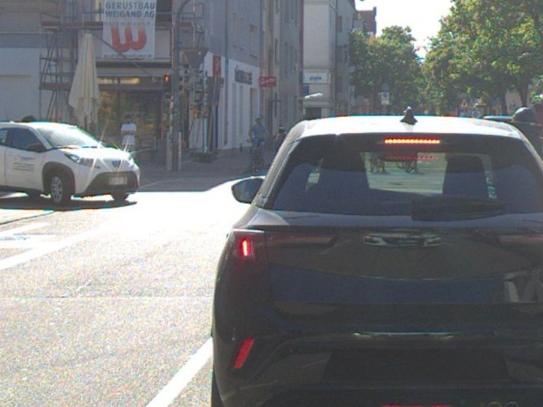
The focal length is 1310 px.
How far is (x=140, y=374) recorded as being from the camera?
835 centimetres

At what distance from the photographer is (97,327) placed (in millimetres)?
10235

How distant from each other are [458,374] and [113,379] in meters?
3.17

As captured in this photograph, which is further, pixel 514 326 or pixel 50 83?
pixel 50 83

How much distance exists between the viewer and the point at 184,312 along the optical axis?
35.5ft

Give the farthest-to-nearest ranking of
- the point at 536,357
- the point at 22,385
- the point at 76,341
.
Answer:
the point at 76,341
the point at 22,385
the point at 536,357

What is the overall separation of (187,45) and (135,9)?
300cm

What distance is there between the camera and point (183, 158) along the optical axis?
4257cm

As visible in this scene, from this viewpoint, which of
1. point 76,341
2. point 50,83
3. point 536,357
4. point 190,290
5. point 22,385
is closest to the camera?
point 536,357

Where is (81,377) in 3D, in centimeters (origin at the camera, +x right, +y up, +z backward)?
(-114, -100, -828)

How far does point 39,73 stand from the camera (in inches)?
1922

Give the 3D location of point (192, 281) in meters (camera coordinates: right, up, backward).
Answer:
(-0.75, -0.72, -12.98)

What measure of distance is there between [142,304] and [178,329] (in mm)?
1450

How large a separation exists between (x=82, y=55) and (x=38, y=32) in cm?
556

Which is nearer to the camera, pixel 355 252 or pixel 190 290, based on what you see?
pixel 355 252

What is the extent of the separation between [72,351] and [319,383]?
407cm

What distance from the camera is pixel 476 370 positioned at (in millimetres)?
5322

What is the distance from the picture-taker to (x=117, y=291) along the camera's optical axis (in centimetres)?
1241

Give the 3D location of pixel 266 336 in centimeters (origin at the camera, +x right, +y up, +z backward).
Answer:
(-2, -53, -559)

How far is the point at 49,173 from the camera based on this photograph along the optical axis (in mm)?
26152

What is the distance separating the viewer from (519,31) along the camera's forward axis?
60178 millimetres

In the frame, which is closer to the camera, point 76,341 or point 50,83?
point 76,341

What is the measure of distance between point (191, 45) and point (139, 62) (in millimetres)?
1943
